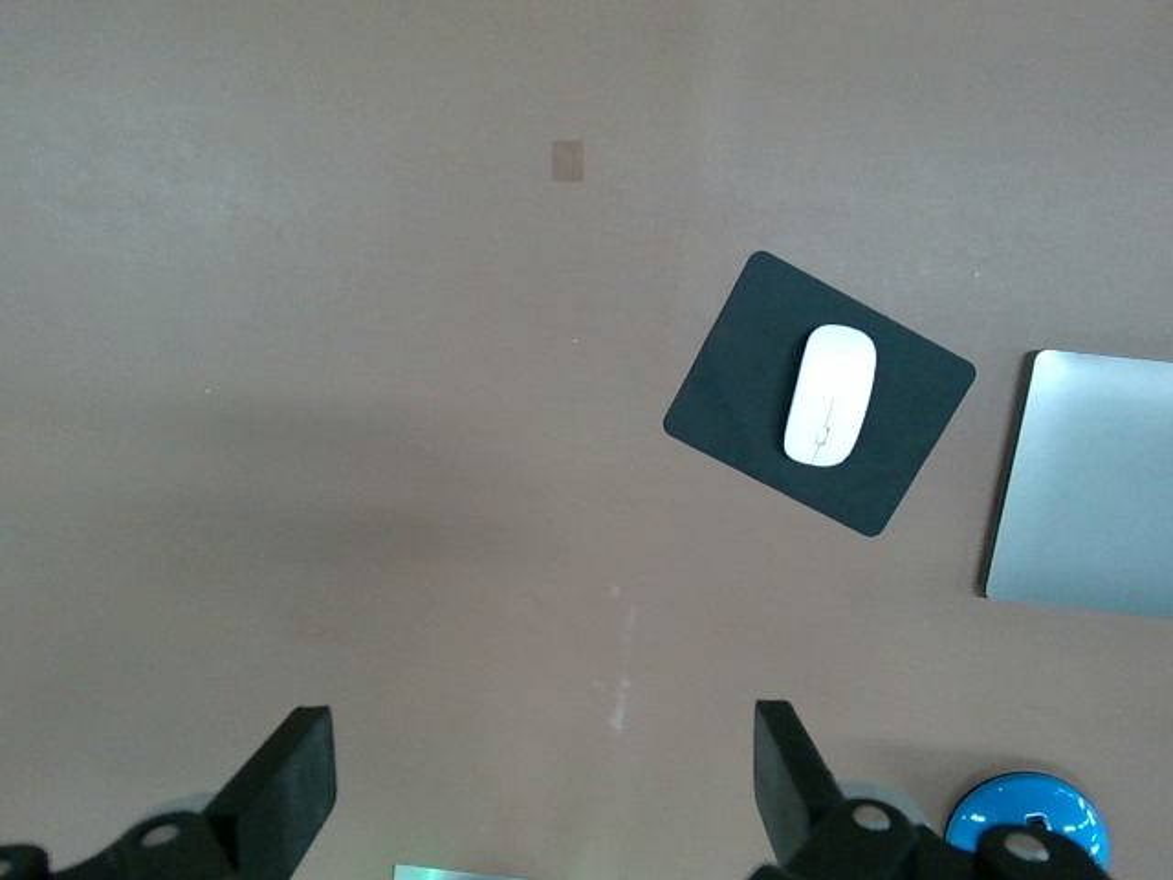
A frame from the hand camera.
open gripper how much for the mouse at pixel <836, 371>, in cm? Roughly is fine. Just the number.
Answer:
6
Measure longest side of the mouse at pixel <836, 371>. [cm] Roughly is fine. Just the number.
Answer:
11
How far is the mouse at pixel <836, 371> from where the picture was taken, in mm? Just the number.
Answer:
560
